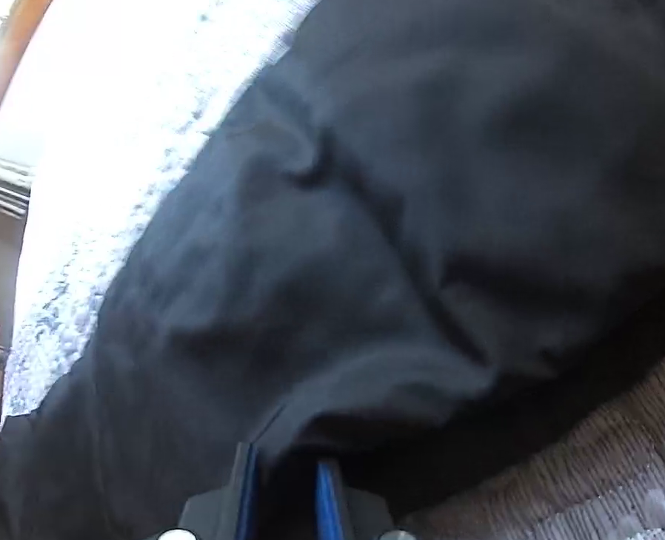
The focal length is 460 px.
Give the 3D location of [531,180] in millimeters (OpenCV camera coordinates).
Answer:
(45, -21, 94)

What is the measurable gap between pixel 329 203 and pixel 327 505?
0.084 metres

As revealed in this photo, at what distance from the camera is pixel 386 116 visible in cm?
12.3

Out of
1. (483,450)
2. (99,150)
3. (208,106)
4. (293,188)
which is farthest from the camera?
(99,150)

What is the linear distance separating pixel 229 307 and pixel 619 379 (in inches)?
4.56

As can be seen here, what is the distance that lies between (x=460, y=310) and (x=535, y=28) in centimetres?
7.5

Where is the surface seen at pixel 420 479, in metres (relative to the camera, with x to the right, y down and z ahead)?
(0.027, 0.060, 0.121)

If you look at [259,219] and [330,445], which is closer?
[330,445]

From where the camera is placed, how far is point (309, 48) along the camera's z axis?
16.7 centimetres

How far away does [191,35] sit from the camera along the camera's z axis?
21.42 inches

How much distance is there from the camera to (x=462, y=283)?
10.4cm

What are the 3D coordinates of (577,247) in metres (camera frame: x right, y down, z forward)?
(0.052, -0.007, 0.086)

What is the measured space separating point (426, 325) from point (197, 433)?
85 mm

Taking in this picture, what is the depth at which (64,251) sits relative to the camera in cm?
64.5

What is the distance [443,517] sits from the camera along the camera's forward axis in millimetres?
117

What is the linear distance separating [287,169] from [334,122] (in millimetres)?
22

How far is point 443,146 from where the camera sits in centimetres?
11.0

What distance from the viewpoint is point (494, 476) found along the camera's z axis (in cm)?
11.2

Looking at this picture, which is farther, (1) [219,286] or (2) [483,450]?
(1) [219,286]

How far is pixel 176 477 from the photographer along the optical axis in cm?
14.1

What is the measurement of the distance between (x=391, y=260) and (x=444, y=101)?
0.045 metres

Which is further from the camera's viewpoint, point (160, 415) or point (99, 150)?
point (99, 150)

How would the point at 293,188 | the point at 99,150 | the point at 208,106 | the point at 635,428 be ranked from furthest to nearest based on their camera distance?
the point at 99,150, the point at 208,106, the point at 293,188, the point at 635,428
